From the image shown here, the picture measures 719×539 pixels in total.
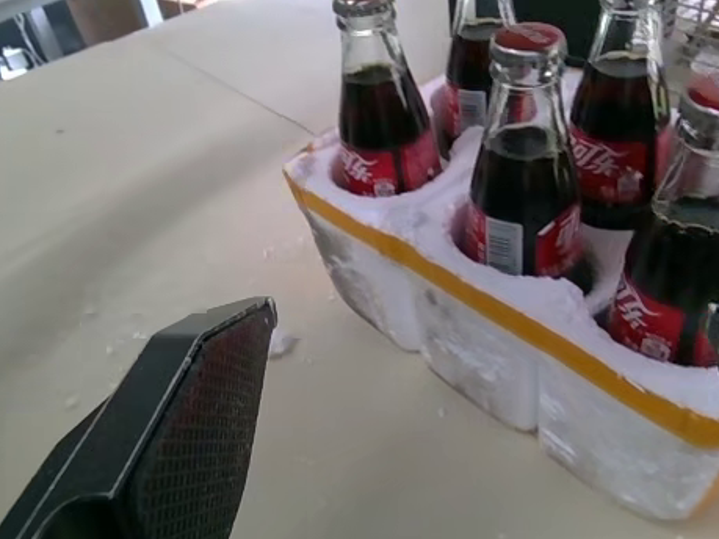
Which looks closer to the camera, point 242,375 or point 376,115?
point 242,375

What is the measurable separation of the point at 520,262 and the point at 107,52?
69.7 cm

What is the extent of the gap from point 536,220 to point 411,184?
8.3cm

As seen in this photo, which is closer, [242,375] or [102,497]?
[102,497]

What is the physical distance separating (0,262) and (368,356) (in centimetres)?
32.2

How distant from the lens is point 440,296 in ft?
0.890

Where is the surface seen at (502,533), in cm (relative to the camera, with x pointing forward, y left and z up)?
(27.6, -6.6, -12.2)

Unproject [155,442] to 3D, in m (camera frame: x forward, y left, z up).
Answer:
(0.063, 0.020, -0.017)

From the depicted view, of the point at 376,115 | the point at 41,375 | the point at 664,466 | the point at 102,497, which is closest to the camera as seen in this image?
the point at 102,497

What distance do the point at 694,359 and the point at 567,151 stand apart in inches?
3.72

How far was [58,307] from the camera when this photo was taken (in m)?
0.448

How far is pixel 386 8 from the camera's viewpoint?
0.279m

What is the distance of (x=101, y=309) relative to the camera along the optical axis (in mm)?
440

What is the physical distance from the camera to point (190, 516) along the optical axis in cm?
6.9

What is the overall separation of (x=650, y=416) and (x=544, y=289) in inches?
2.41

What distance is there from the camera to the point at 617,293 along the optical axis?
232 millimetres

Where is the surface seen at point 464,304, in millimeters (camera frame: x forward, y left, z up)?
(259, -45, -15)

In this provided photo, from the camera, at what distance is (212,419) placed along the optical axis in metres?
0.076

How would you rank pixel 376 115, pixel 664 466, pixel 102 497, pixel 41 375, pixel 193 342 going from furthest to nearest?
pixel 41 375 > pixel 376 115 > pixel 664 466 > pixel 193 342 > pixel 102 497

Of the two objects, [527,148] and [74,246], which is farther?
[74,246]

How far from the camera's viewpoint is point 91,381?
1.280ft

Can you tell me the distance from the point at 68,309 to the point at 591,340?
1.205 ft

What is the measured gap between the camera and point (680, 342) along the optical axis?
21.1 cm
